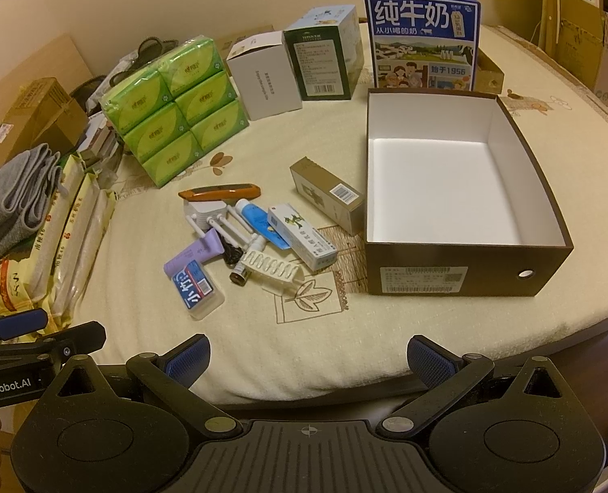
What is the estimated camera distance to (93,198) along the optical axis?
1.959ft

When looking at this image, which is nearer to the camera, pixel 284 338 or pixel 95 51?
pixel 284 338

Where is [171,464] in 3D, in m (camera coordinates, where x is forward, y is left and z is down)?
(0.041, 0.024, 0.039)

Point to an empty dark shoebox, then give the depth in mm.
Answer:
(464, 276), 319 mm

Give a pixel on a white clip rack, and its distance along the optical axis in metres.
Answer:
[274,269], 0.400 metres

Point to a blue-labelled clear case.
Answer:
[197,289]

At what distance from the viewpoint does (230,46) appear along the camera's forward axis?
1.00 m

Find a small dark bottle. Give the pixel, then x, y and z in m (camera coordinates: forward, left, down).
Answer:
[239,274], at (0.438, 0.095, 0.041)

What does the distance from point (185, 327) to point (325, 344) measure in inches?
8.50

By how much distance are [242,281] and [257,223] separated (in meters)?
0.10

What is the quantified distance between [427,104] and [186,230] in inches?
19.96

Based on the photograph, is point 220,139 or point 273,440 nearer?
point 273,440

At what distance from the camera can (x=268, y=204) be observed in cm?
53.2

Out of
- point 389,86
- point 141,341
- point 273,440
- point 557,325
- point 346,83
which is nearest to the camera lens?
point 273,440

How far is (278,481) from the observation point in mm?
40

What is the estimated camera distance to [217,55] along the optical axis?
54.2cm

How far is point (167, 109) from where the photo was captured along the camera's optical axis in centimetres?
54.6

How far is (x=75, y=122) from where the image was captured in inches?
25.65

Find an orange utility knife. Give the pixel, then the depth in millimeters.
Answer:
[220, 192], 518 millimeters

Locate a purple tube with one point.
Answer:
[193, 255]

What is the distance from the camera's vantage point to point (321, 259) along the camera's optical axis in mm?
411

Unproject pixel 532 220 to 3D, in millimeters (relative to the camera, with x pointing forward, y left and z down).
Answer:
(340, -324, -43)

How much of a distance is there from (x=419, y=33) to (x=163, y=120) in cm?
55.3
